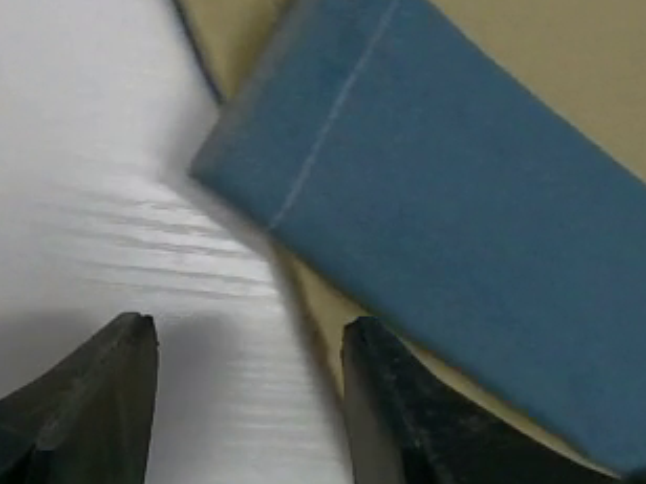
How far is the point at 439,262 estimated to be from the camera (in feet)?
0.612

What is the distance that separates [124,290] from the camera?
0.526 feet

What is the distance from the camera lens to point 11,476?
0.076 meters

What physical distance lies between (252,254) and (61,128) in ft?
0.153

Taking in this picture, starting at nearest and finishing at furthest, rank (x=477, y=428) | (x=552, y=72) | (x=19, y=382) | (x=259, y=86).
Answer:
(x=477, y=428)
(x=19, y=382)
(x=259, y=86)
(x=552, y=72)

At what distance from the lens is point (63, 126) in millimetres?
156

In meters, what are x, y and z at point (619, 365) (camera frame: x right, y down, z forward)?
(0.073, 0.031, 0.206)

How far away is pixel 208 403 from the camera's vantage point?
0.167 metres

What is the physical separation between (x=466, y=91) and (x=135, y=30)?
0.076 m

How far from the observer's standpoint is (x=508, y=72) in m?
0.195

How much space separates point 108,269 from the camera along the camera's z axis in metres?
0.159

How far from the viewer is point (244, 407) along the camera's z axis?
170 millimetres

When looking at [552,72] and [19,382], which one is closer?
[19,382]

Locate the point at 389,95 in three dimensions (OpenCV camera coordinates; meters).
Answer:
(0.014, -0.033, 0.183)

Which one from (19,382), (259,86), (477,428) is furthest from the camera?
(259,86)

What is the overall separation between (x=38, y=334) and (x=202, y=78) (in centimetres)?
6.1

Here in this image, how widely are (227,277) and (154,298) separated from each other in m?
0.016

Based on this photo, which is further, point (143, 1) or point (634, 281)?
point (634, 281)

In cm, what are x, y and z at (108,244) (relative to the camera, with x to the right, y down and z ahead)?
(-4.2, 0.0, 15.9)

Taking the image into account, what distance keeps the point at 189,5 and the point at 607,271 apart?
0.391 feet

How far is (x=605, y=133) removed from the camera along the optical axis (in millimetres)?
209

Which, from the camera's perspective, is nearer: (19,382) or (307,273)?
(19,382)

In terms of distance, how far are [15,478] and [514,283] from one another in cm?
14.0
